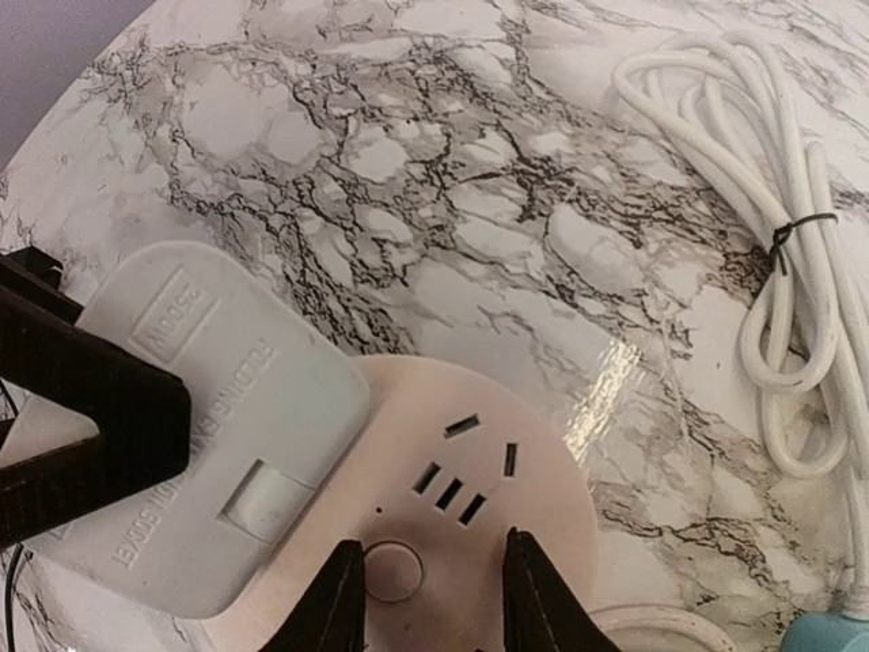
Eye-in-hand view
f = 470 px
Input: How far left/right must the TCP travel to sit in line with the socket at (454, 462) (cm)?
Output: Right: 0.6 centimetres.
Input: From the gripper's perspective, how far above or below its aim is the socket at (454, 462) (cm)?
Output: Up: 1.6 centimetres.
Input: Robot, how far forward along the gripper's axis is the socket at (454, 462) from your fingertips (cm)?
Output: 1.5 centimetres.
